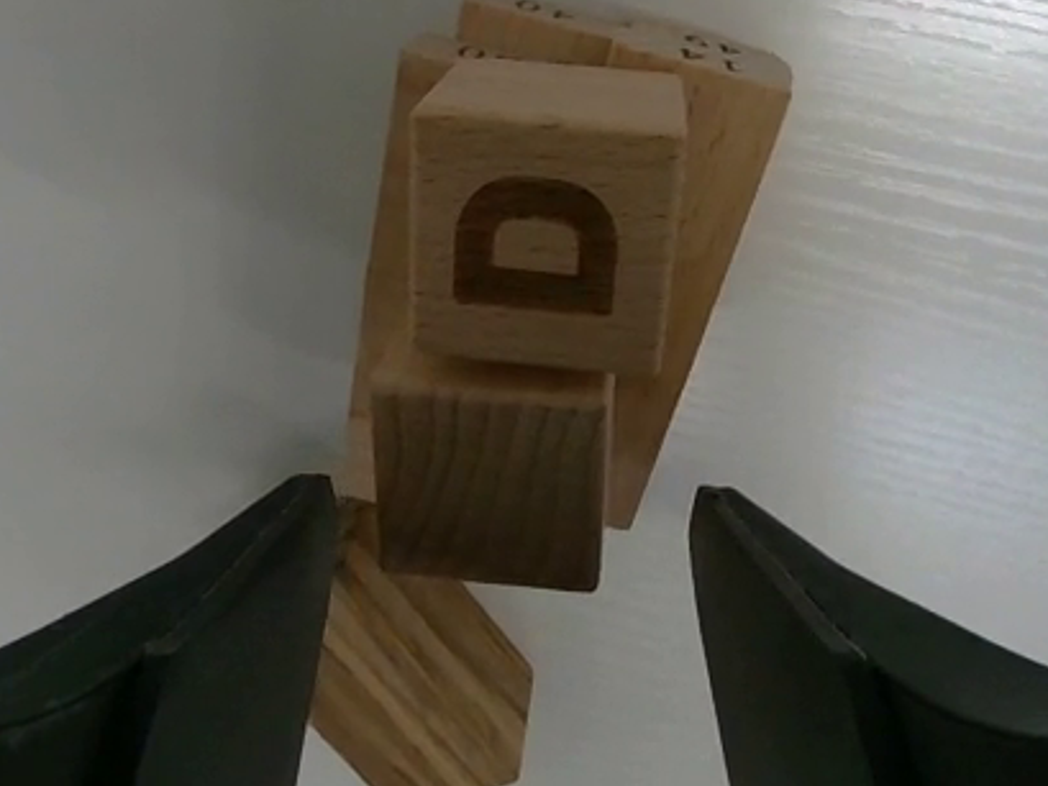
The span of the grain-faced block at (559, 147) from edge to edge is three centimetres.
The camera is separated from the grain-faced block at (559, 147) by eleven centimetres.
